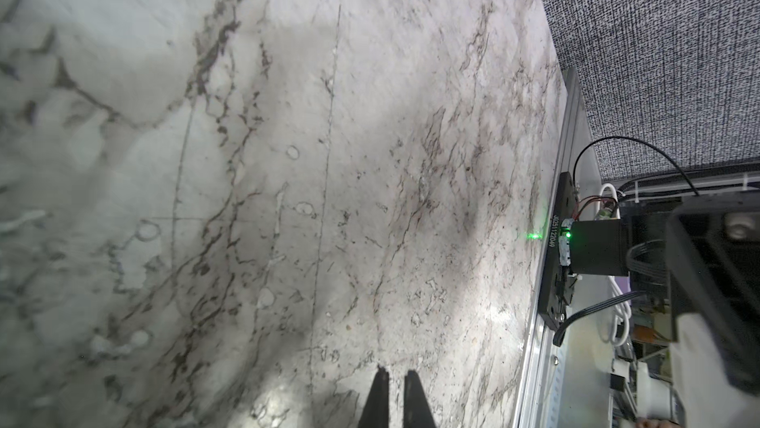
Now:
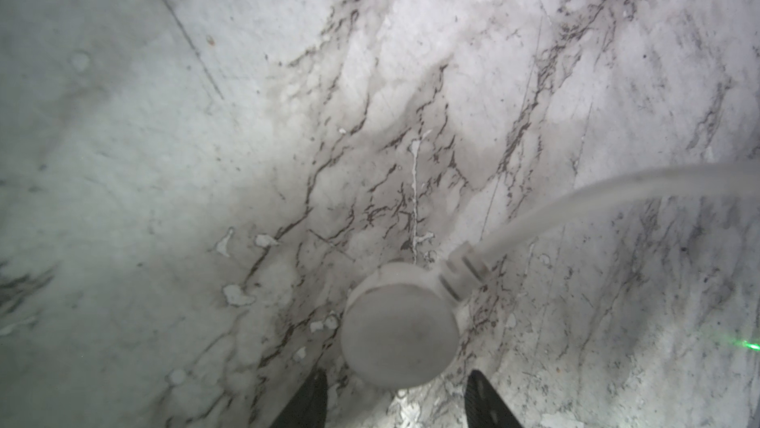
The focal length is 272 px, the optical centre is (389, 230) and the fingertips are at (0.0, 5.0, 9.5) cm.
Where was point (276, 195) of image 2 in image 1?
out of view
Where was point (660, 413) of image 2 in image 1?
[465, 320]
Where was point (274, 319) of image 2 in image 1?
out of view
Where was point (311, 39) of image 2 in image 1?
out of view
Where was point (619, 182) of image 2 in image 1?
[393, 105]
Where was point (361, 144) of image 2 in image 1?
out of view
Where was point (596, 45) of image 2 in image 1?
out of view
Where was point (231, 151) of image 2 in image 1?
out of view
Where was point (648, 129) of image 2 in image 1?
[418, 46]
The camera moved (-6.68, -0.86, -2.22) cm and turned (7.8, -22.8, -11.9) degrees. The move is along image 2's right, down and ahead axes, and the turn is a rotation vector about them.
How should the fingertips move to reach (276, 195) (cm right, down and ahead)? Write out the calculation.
In image 1: out of view, so can't triangulate
Estimated depth ≈ 9.0 cm
Right of the camera = (x − centre x) × depth / focal length = (276 − 389) × 9.0 / 272 = -3.7 cm
Down from the camera = (y − centre y) × depth / focal length = (195 − 230) × 9.0 / 272 = -1.2 cm
Offset = (right, down, depth) − fingertips = (-3.7, -1.2, 9.0) − (0.0, 5.0, 9.5) = (-3.7, -6.2, -0.5) cm
Between the fingers? no
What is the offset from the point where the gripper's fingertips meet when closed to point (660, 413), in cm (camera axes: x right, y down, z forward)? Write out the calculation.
In image 1: (465, 320)
Lens distortion: small
Without the rotation = (465, 320) rotated by (-7.8, 22.8, 11.9) degrees = (581, 421)
Shift in x = 581 − 660 = -79 px
Pixels from centre = 581 − 389 = 192 px
Depth = (focal length × move right − pixels from centre × move ahead) / shift = (272 × (-6.68) − 192 × (-2.22)) / (-79) = (-1816.96 − (-426.24)) / (-79) = -1390.72 / (-79) = 17.6 cm
Right of the camera ≈ 17.6 cm
Down from the camera ≈ 11.1 cm
Offset = (right, down, depth) − fingertips = (17.6, 11.1, 17.6) − (0.0, 5.0, 9.5) = (17.6, 6.1, 8.1) cm
Between the fingers? no
